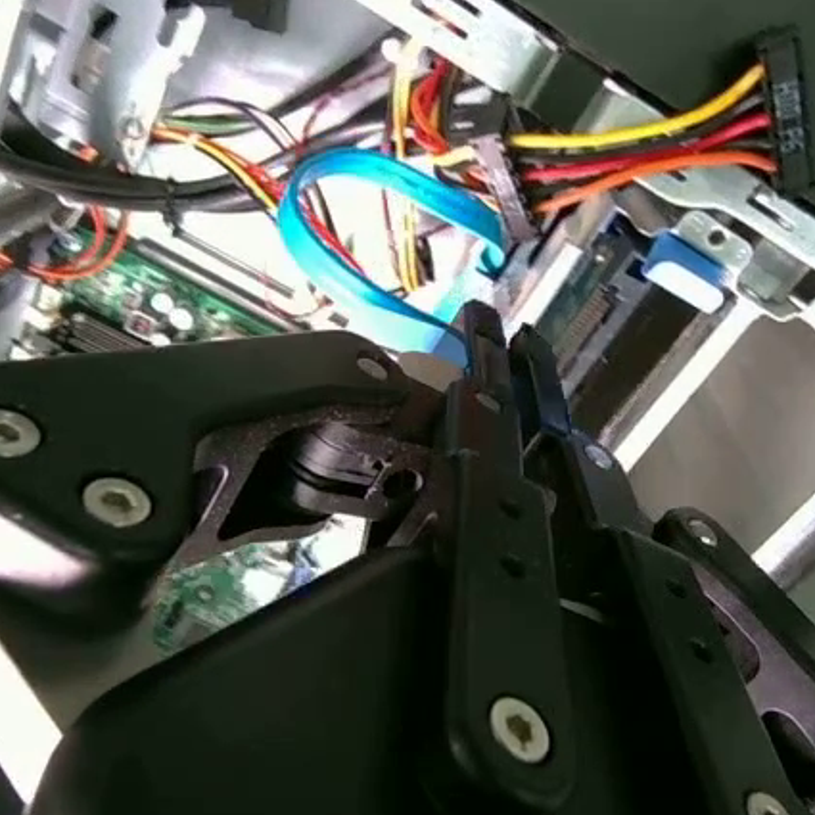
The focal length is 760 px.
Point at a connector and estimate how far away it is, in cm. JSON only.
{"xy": [779, 48], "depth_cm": 11.2}
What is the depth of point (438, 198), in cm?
19.7
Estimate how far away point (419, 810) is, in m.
0.062
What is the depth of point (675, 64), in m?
0.127
